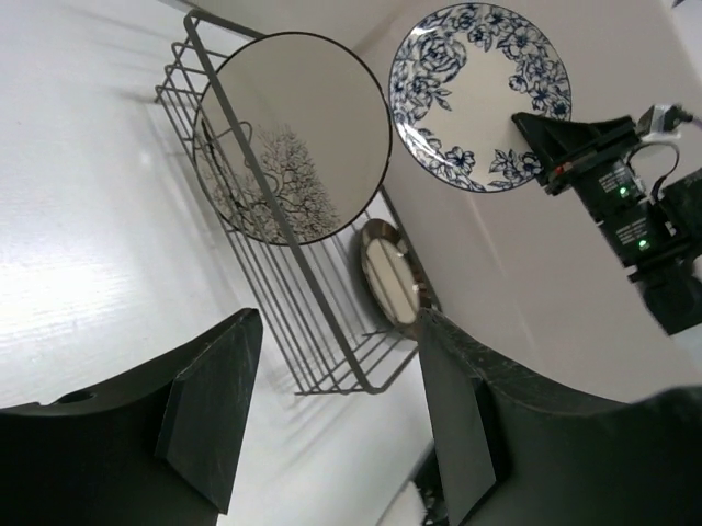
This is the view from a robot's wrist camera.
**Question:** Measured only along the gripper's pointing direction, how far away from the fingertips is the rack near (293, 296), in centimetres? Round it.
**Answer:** 22

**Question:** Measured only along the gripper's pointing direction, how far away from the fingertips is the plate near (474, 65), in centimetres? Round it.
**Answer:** 38

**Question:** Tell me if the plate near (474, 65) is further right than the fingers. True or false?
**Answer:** True

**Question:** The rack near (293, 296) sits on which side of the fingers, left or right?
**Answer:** left

